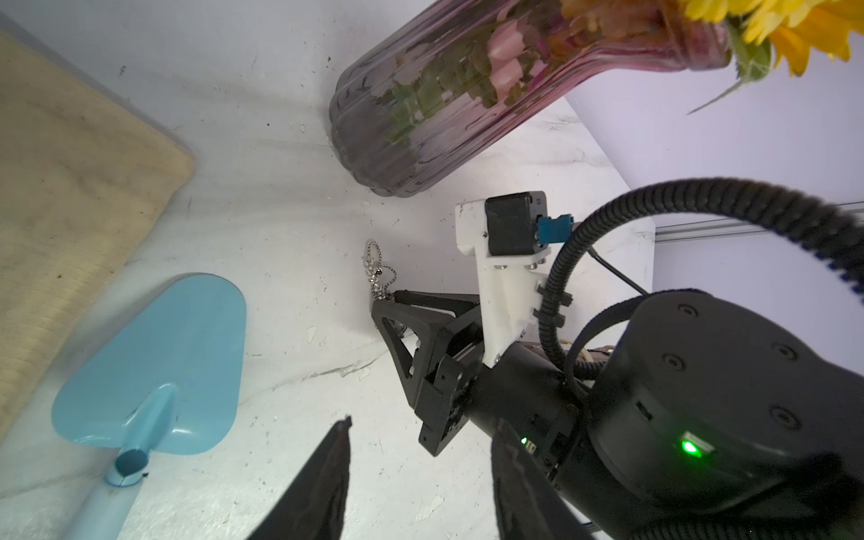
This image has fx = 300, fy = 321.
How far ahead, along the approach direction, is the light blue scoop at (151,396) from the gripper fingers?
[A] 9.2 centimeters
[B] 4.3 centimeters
[B] 4.3 centimeters
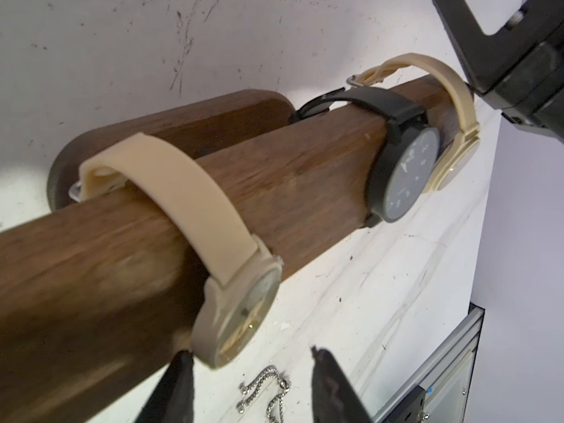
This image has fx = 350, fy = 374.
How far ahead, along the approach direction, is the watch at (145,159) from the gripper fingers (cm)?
1.4 centimeters
